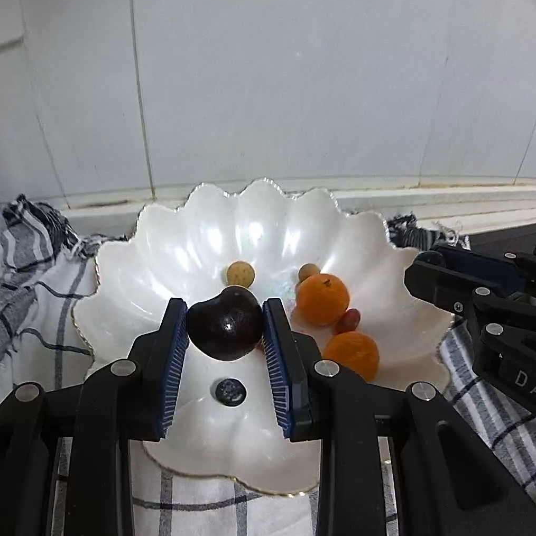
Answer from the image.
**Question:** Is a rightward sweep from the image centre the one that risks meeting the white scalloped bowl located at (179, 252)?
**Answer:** no

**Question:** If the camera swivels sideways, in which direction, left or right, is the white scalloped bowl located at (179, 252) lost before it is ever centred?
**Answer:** right

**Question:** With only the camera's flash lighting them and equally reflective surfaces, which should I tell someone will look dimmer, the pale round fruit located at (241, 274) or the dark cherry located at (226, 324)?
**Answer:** the pale round fruit

